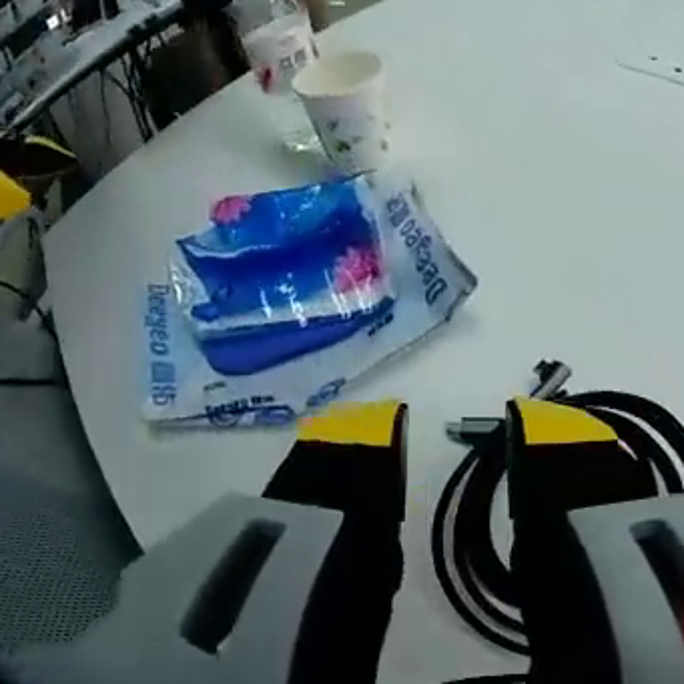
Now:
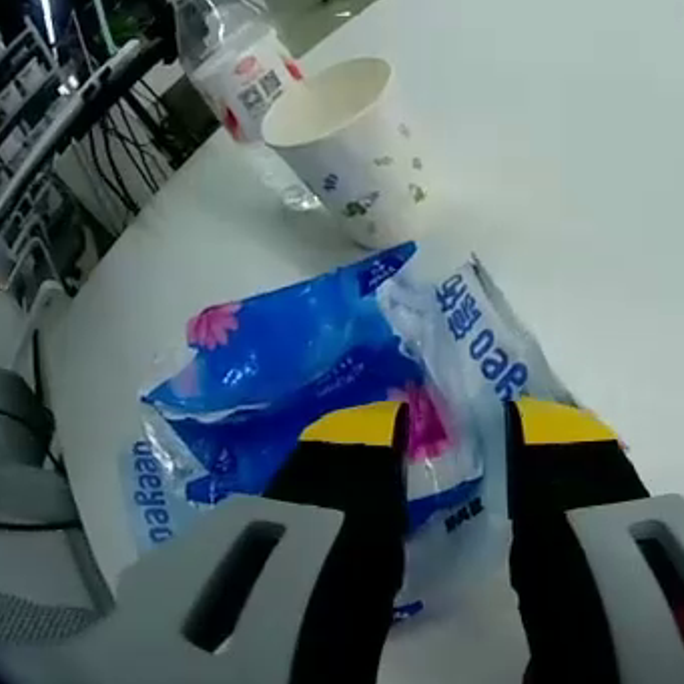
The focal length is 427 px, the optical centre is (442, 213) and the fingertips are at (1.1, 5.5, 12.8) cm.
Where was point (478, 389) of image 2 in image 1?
[401, 252]
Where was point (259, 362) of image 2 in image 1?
[265, 230]
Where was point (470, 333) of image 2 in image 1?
[402, 222]
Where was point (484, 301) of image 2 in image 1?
[413, 204]
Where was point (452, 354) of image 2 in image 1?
[389, 232]
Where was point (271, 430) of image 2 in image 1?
[267, 265]
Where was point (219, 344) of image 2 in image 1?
[233, 219]
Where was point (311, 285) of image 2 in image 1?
[310, 189]
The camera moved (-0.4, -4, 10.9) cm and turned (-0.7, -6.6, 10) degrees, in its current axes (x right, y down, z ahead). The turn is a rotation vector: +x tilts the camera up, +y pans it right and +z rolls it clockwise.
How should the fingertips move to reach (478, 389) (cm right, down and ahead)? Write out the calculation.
Same point in image 1: (401, 252)
Lens distortion: too large to triangulate
Depth by eye ≈ 13.7 cm
Right of the camera ≈ 1.2 cm
Down from the camera ≈ 6.1 cm
From the fingertips = (right, down, depth) - fingertips = (1.2, 6.1, 13.7) - (1.1, 5.5, 12.8) = (0.1, 0.6, 0.9) cm
Between the fingers? maybe
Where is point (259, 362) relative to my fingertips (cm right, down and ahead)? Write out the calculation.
Same point in image 1: (265, 230)
Lens distortion: too large to triangulate
Depth by eye ≈ 15.6 cm
Right of the camera ≈ -7.5 cm
Down from the camera ≈ 6.1 cm
From the fingertips = (right, down, depth) - fingertips = (-7.5, 6.1, 15.6) - (1.1, 5.5, 12.8) = (-8.6, 0.6, 2.8) cm
Between the fingers? no
